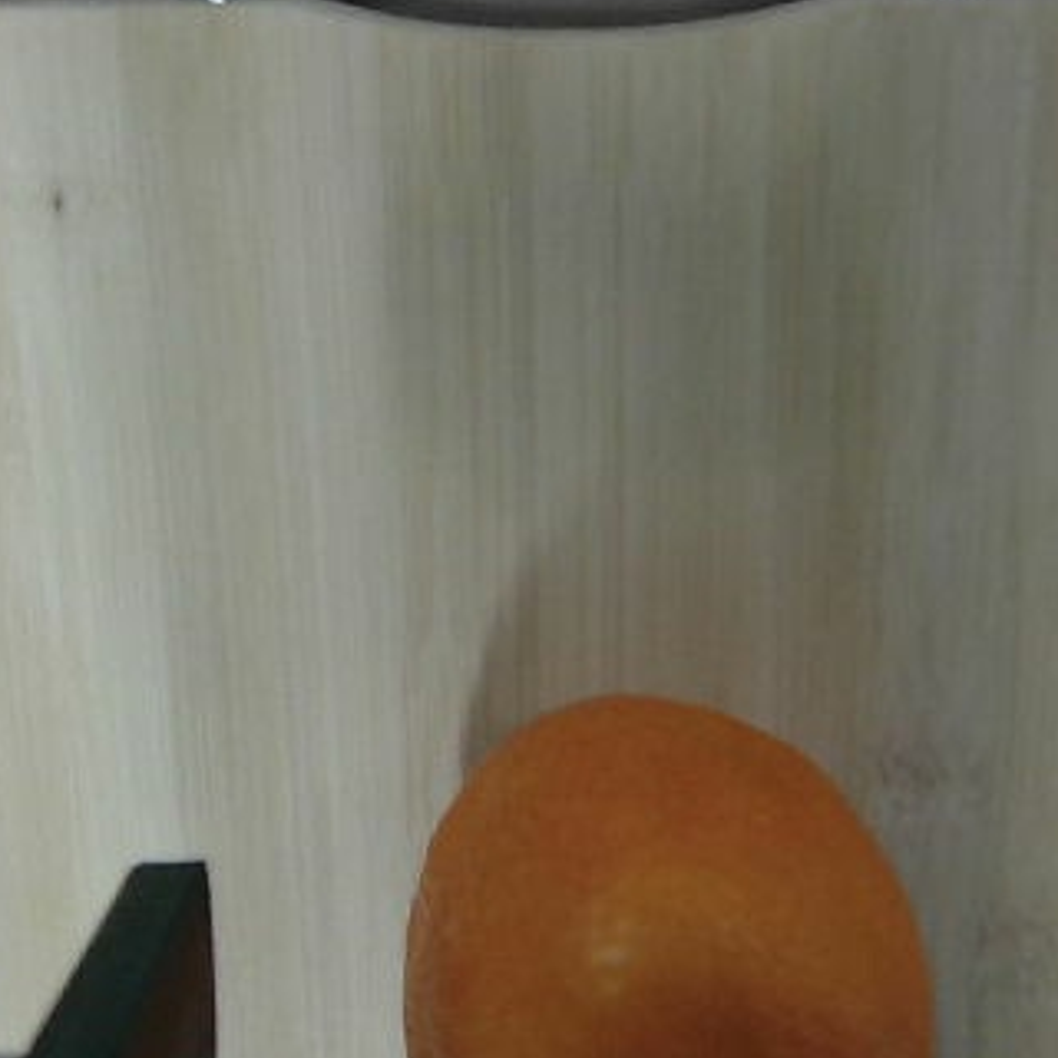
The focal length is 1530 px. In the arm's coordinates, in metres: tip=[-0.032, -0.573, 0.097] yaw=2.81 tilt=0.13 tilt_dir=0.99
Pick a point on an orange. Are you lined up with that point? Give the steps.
Orange: pixel (666, 940)
Going straight down, the gripper lands at: (646, 584)
Gap right in the picture ≈ 0.001 m
Gap up in the picture ≈ -0.022 m
Picture right, in the arm's axes = (cos(yaw), sin(yaw)) = (cos(2.81), sin(2.81)) = (-0.946, 0.326)
Picture up, in the arm's axes = (-sin(yaw), cos(yaw)) = (-0.326, -0.946)
Move = gap right · picture right + gap up · picture up = 0.001 · (-0.946, 0.326) + (-0.022) · (-0.326, -0.946) = (0.006, 0.021) m
Goal = tip + move = (-0.032, -0.573) + (0.006, 0.021) = (-0.026, -0.552) m
Length of the move = √(0.006² + 0.021²) = 0.022 m
Lined up (within 0.02 m)? 0.022 ≥ 0.02, so no
